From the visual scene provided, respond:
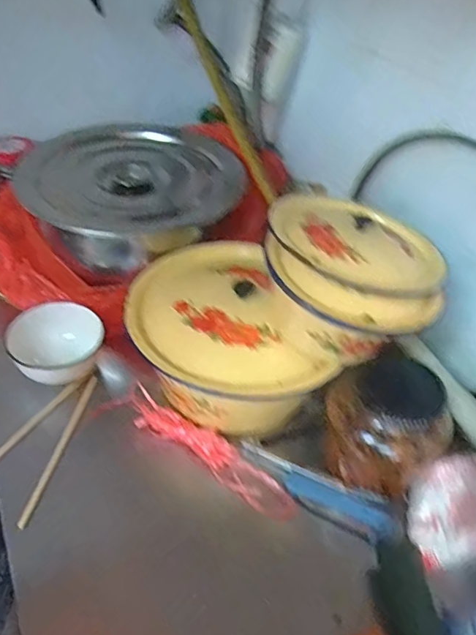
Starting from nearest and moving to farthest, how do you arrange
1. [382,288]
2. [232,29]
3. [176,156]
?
[382,288]
[176,156]
[232,29]

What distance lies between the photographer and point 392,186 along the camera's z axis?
0.635 metres

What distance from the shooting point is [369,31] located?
0.646 meters

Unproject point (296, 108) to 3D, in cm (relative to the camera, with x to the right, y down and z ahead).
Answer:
(8.3, -29.9, 75.9)

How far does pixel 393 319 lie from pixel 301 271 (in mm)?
90

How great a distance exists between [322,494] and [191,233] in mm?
345

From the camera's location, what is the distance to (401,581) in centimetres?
49.5

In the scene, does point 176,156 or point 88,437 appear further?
point 176,156

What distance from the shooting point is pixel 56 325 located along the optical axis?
0.651 m

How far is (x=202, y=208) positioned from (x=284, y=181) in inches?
7.46

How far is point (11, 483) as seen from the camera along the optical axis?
1.813 ft

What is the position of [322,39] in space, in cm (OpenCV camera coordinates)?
(11.0, -36.3, 69.3)

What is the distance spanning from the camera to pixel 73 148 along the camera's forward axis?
29.23 inches

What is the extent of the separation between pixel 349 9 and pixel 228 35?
275mm

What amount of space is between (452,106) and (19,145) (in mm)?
643

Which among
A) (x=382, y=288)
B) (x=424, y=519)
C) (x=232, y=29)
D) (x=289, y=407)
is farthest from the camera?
(x=232, y=29)

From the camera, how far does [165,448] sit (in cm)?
60.4

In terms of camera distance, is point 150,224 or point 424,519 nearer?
point 424,519

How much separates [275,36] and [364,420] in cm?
49.4

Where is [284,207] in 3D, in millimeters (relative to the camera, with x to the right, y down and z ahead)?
(45, -108, 520)

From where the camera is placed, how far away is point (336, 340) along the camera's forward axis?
0.491 meters

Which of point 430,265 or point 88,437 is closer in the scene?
point 430,265

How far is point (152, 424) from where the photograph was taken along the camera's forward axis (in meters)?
0.587
